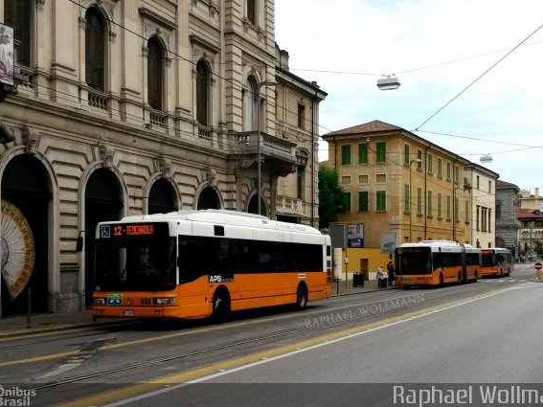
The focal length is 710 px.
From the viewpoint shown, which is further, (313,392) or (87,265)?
(87,265)

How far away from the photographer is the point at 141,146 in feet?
88.3

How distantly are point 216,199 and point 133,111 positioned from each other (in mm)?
7611

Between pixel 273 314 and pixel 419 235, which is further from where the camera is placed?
pixel 419 235

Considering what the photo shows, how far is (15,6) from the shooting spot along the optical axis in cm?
2156

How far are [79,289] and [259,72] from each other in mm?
17121

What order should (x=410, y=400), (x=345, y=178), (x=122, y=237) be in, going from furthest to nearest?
(x=345, y=178) → (x=122, y=237) → (x=410, y=400)

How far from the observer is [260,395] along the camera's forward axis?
8.66m

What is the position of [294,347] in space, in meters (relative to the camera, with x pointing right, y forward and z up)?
(0.43, 13.26, -2.68)

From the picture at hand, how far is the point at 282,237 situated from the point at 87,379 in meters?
13.8

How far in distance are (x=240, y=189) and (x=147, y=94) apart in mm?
7842

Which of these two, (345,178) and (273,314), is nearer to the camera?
(273,314)

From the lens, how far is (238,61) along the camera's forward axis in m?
34.0

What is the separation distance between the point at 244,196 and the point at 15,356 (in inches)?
886

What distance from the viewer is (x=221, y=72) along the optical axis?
109 ft

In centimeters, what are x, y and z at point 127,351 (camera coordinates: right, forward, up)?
(-258, 1278, -267)

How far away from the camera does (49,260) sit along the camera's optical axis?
22.4m

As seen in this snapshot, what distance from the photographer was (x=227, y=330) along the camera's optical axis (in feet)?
55.0

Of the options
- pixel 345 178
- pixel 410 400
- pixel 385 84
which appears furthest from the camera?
pixel 345 178

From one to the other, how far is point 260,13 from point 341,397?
102 feet

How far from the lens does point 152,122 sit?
2806cm

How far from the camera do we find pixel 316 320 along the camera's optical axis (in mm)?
19544

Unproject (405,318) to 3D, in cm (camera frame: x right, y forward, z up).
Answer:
(367, 1945, -315)
